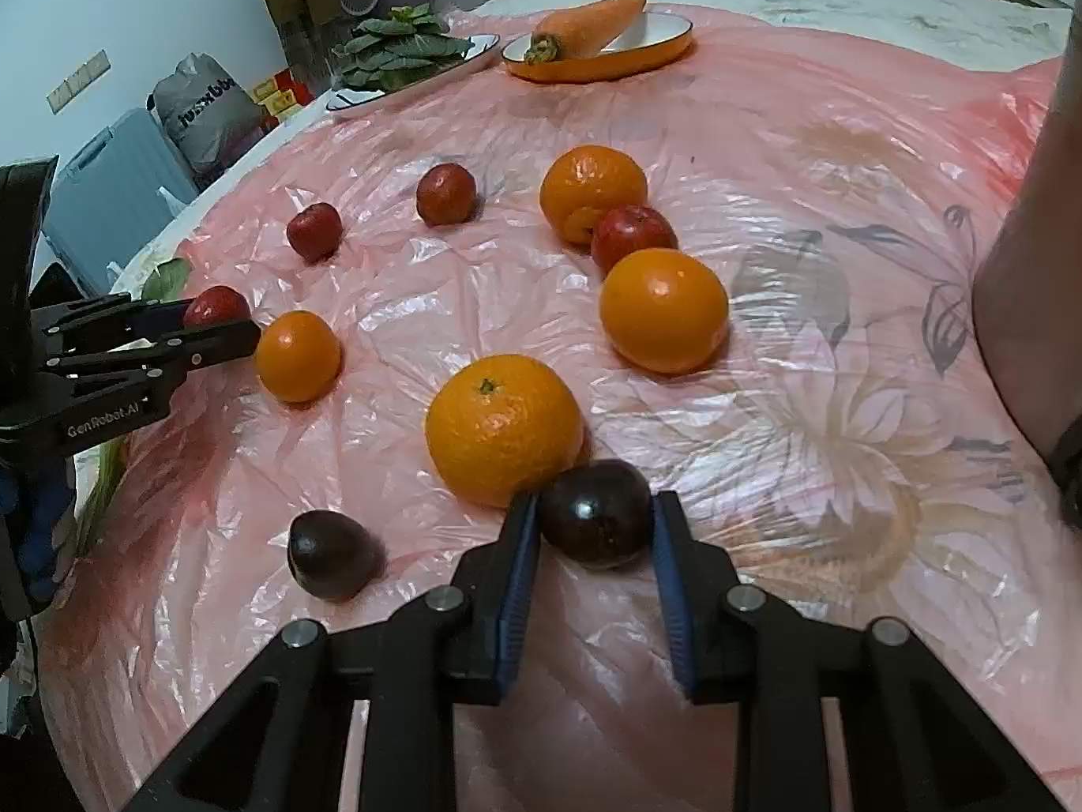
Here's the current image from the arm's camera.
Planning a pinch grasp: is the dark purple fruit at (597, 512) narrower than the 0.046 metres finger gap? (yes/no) yes
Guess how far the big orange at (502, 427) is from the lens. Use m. approx. 0.12 metres
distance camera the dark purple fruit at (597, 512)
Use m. approx. 0.11 metres
